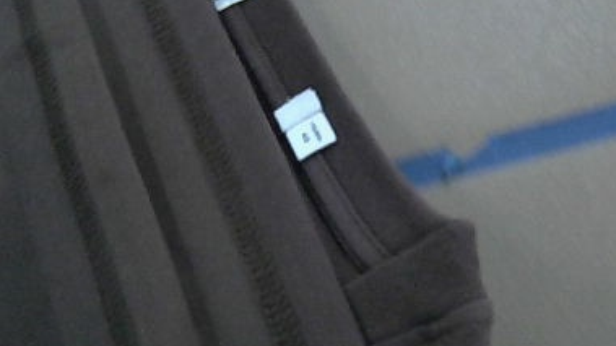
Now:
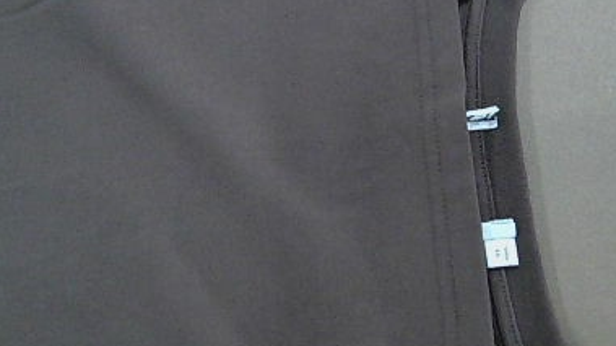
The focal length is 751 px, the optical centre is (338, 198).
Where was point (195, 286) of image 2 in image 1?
out of view
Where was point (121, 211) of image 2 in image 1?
out of view
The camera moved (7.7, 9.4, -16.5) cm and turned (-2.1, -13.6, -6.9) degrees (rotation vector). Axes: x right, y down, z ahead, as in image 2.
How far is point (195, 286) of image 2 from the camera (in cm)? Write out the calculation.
In image 1: out of view, so can't triangulate
Depth ~ 33.8 cm
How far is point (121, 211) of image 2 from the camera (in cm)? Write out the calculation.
In image 1: out of view, so can't triangulate
Depth ~ 36.2 cm
